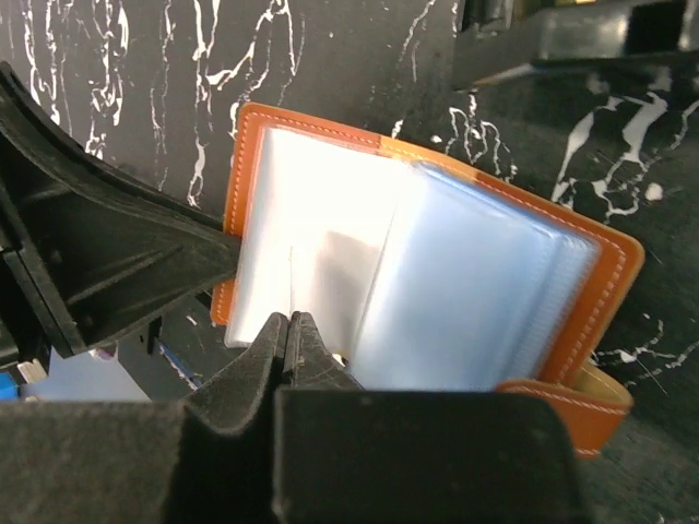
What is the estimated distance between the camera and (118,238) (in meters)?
0.174

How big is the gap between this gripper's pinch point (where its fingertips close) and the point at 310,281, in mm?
48

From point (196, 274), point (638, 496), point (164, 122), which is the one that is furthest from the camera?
point (164, 122)

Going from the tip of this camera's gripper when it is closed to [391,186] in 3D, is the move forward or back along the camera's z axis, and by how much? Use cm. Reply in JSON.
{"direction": "forward", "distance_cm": 2.8}

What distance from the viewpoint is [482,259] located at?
0.487 ft

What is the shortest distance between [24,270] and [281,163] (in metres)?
0.098

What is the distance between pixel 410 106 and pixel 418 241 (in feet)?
0.191

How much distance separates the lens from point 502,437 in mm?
33

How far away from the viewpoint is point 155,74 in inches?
11.40

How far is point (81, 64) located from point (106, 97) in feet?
0.148

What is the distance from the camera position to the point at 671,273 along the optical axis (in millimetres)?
144

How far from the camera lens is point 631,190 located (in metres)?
0.146

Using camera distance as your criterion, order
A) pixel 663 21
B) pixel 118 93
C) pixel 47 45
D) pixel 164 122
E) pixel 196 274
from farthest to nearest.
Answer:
1. pixel 47 45
2. pixel 118 93
3. pixel 164 122
4. pixel 196 274
5. pixel 663 21

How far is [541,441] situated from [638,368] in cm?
14.5

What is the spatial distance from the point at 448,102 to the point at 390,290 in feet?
0.236

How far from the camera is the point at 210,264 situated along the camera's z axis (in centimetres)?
19.7

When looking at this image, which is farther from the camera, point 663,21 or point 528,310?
point 528,310

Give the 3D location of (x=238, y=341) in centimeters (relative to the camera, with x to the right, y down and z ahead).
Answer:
(-4.9, 3.5, 20.7)

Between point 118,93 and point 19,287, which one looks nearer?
point 19,287

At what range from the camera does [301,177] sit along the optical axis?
0.606 ft

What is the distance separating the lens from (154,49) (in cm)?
28.6

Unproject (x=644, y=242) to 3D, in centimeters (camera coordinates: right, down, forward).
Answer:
(8.7, -0.6, 14.7)

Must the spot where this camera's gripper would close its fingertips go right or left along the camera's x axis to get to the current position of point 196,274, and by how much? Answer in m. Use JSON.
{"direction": "left", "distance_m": 0.046}

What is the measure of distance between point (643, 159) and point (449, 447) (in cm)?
14.2

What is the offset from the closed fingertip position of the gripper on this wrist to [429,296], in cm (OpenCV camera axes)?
(4.6, -0.8, 1.4)

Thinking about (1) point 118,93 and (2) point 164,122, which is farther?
(1) point 118,93

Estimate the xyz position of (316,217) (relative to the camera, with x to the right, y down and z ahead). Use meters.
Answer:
(-0.014, -0.017, 0.188)
